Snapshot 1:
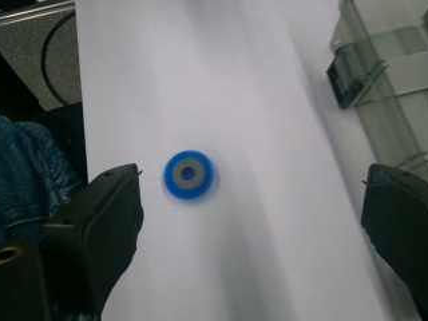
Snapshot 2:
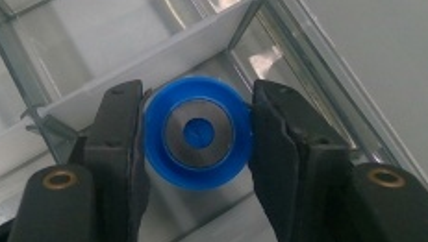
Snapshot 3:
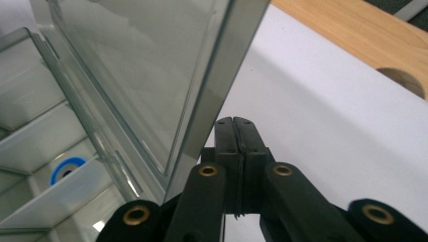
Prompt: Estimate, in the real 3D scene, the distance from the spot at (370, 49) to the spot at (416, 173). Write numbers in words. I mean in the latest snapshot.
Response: Five inches

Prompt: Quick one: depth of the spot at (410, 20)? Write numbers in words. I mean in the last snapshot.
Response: Forty-one inches

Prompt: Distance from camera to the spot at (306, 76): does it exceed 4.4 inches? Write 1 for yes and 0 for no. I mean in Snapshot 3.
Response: 1

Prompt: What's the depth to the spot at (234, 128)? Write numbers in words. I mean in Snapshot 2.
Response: Four inches

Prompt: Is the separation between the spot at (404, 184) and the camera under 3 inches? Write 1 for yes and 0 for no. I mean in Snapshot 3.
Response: 0

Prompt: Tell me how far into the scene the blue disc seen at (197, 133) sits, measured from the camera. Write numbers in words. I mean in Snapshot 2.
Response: Four inches

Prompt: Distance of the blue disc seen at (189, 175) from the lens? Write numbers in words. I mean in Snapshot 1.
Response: Seven inches

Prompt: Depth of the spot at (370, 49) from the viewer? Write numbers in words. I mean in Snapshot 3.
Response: Nine inches

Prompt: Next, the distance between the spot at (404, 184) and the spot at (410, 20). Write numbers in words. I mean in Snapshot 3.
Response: Fifty-one inches

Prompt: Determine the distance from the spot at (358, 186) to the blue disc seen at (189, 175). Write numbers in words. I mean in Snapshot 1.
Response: Four inches

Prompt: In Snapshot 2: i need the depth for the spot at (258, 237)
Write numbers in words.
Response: Five inches

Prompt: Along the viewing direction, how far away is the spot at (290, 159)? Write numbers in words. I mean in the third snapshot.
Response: Six inches

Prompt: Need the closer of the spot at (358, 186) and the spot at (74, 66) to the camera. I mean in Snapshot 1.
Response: The spot at (358, 186)

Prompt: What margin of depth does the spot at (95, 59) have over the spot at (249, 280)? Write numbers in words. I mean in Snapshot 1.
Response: Two inches

